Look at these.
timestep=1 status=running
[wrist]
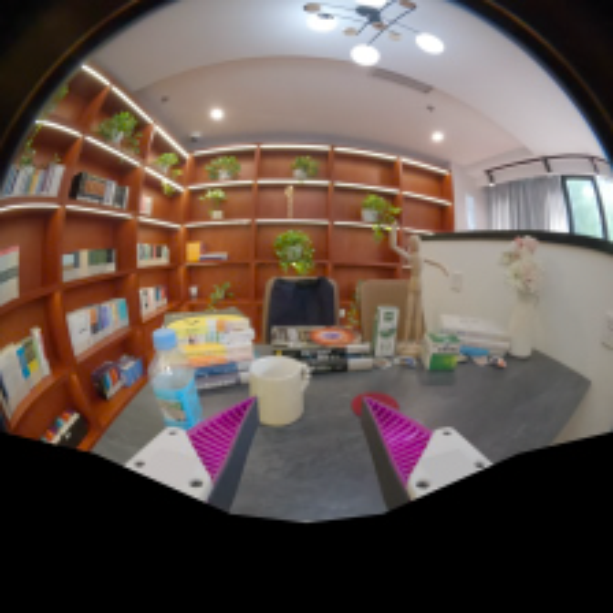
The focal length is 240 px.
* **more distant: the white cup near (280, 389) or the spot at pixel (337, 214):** spot at pixel (337, 214)
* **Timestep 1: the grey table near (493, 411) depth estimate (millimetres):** 306
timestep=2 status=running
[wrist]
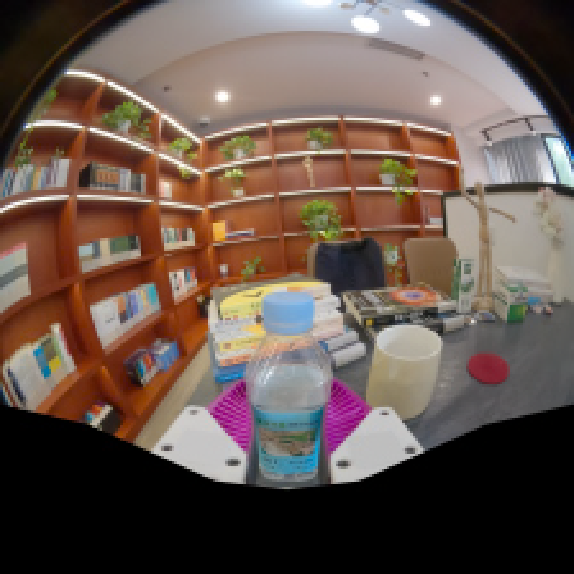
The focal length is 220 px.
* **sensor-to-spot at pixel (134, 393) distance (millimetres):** 1148
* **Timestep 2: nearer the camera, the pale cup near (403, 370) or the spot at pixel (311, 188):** pale cup near (403, 370)
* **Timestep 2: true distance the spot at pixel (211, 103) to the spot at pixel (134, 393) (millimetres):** 2596
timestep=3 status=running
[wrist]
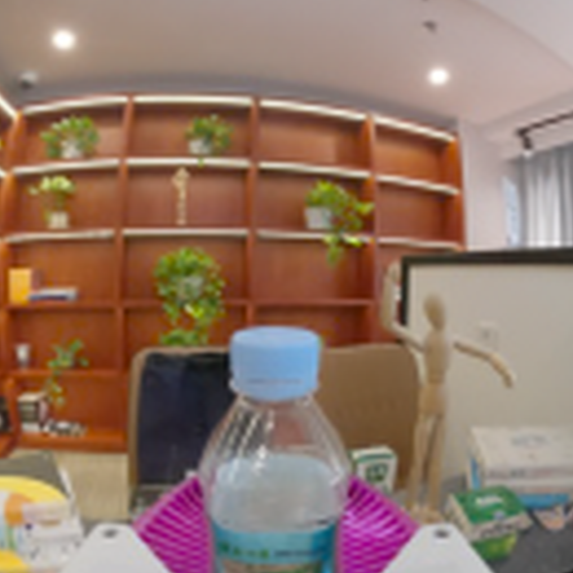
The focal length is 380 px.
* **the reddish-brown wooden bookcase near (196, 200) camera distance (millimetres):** 2307
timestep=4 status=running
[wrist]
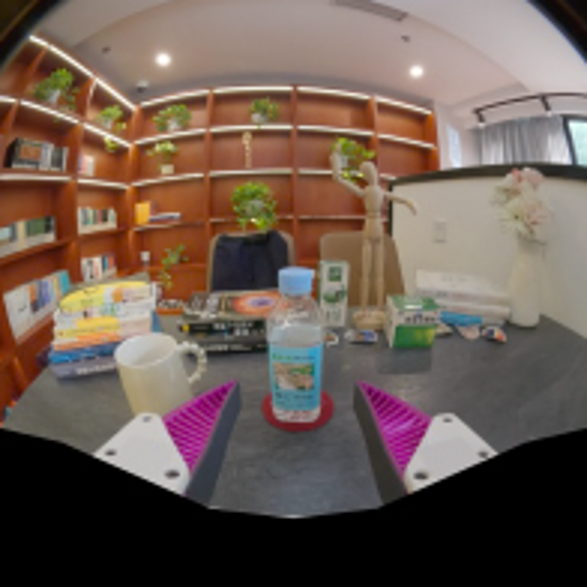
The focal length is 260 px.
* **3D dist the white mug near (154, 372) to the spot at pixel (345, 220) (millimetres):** 2499
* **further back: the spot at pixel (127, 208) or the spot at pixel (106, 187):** spot at pixel (127, 208)
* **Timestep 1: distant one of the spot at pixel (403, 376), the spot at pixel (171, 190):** spot at pixel (171, 190)
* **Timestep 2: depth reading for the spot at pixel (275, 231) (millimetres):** 2400
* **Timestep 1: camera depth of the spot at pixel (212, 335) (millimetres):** 488
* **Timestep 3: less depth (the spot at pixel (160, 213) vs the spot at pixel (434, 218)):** spot at pixel (160, 213)
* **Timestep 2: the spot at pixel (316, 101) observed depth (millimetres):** 1720
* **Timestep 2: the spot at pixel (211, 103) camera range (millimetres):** 1529
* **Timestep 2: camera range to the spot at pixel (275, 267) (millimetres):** 2508
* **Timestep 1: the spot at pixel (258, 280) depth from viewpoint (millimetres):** 2553
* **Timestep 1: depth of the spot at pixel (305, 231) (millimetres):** 2479
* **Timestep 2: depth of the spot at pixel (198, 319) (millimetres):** 2506
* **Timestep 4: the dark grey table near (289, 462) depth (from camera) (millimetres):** 216
